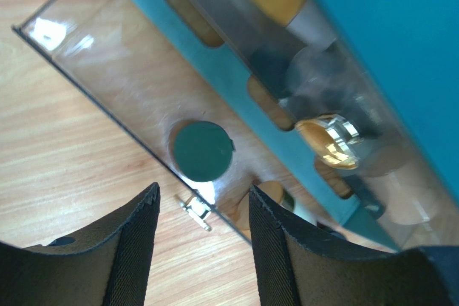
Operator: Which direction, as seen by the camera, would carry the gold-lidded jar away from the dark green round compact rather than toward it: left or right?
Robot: right
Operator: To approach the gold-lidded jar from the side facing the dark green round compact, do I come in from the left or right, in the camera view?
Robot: left
